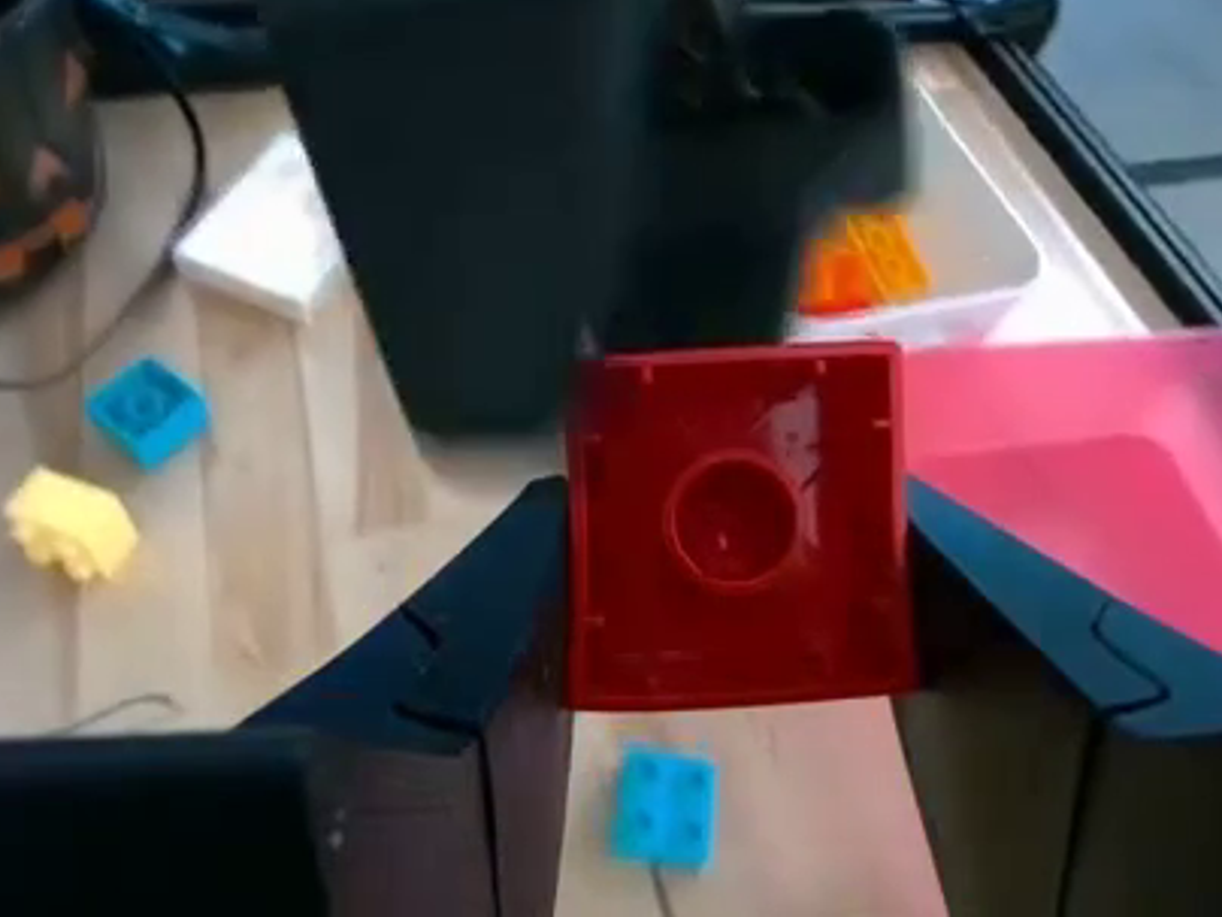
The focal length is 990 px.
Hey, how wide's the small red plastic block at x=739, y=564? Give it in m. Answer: 0.031 m
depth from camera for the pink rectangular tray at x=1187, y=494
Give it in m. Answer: 0.459 m
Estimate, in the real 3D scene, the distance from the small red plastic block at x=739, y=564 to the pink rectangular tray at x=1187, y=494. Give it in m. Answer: 0.445 m
